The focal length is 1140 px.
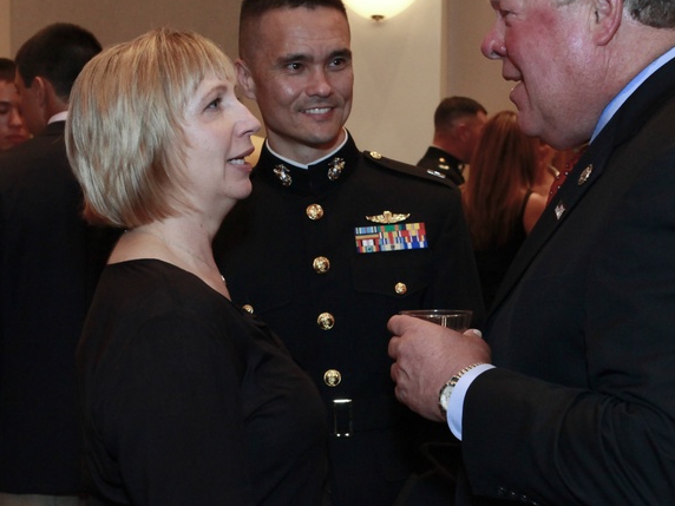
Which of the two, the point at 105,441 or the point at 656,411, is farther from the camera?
the point at 105,441

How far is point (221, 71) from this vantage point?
5.95 ft

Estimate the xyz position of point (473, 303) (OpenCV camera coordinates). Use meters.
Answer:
(0.29, 0.11, 2.42)

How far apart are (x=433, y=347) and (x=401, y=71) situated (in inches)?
219

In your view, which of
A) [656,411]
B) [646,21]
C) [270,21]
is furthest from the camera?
[270,21]

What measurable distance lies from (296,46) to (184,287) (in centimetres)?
91

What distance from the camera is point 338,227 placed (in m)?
2.39

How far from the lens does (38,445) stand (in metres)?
3.27

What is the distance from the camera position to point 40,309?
10.8 feet

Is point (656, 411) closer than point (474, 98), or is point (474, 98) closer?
point (656, 411)

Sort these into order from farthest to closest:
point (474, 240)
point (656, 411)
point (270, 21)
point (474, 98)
point (474, 98) > point (474, 240) > point (270, 21) > point (656, 411)

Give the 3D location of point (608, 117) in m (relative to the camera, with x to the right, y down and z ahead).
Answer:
(0.38, -0.19, 1.58)

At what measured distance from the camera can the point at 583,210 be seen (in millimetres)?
1506

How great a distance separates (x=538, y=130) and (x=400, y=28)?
5481mm

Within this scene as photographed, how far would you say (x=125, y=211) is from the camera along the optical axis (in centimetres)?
177

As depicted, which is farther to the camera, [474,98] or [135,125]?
[474,98]

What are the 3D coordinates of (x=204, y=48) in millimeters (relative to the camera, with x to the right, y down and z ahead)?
(-210, -325, 1819)

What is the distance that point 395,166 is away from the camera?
8.33ft

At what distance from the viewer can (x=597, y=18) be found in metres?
1.51

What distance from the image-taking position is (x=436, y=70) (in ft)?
22.9

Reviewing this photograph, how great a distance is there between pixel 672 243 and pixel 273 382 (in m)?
0.70

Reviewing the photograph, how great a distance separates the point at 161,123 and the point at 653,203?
0.79 metres

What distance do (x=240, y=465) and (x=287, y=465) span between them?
146mm
